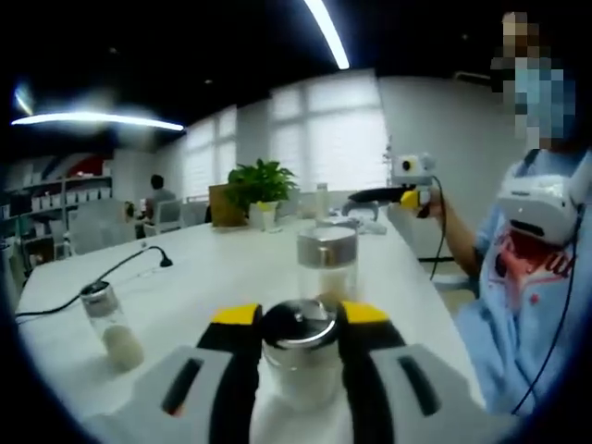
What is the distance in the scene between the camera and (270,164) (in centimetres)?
103.7

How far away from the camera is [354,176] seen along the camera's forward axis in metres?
2.41

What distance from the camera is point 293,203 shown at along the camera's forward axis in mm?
1550

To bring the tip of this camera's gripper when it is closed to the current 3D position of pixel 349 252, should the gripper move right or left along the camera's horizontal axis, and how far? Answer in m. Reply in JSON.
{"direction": "right", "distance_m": 0.044}

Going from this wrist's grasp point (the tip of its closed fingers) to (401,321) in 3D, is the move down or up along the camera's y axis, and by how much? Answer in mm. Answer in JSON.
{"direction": "down", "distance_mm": 80}

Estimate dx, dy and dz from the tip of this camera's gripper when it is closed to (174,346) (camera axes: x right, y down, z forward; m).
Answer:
(-0.148, 0.100, 0.030)

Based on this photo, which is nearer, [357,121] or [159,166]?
[357,121]

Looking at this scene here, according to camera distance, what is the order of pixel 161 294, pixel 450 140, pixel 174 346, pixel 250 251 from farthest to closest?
pixel 450 140, pixel 250 251, pixel 161 294, pixel 174 346

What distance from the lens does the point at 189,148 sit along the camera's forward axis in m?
3.54

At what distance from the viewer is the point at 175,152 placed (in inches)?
148.04

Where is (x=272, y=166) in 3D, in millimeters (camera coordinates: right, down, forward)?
(-161, -292, 1039)

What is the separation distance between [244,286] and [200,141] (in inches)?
158.53

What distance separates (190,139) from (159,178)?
6.066ft

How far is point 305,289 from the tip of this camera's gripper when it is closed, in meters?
0.04

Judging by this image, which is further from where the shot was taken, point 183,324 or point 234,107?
point 234,107

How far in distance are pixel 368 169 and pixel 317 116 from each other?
104.8 centimetres

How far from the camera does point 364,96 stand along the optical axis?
2.17m

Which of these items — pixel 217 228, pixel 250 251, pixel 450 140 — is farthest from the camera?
pixel 450 140

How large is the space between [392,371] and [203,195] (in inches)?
157.58

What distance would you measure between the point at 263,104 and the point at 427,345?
3.38m

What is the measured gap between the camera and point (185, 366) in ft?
0.14

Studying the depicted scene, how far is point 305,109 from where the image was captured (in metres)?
2.50

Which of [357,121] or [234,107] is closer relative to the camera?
[357,121]

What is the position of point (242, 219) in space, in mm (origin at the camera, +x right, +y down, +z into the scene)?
(-345, 1, 1106)

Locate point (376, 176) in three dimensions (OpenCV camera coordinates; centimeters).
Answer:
(97.1, -55.6, 230.6)

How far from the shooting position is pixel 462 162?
1.79m

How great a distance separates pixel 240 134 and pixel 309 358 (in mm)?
3439
